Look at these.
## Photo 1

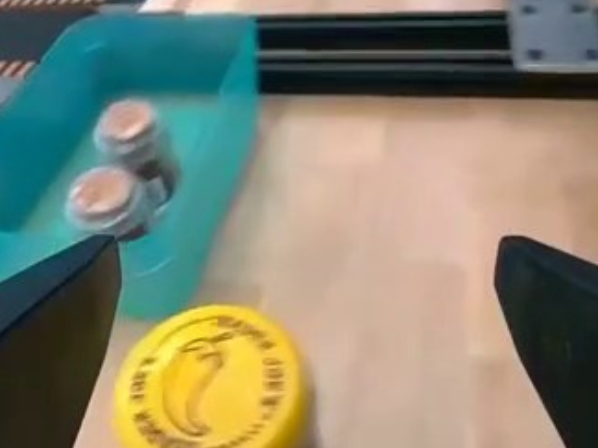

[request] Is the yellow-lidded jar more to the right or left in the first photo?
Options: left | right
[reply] left
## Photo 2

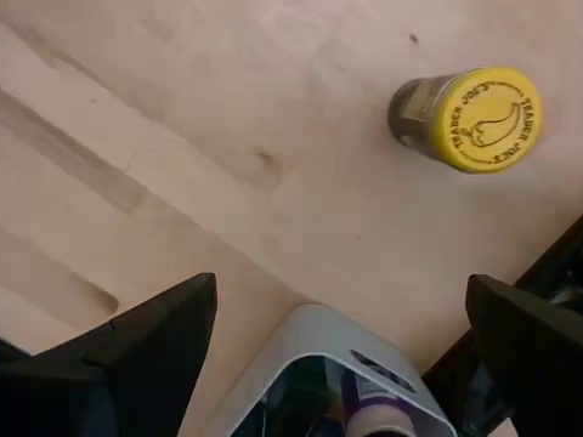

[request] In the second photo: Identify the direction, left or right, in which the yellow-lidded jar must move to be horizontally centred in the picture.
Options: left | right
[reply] left
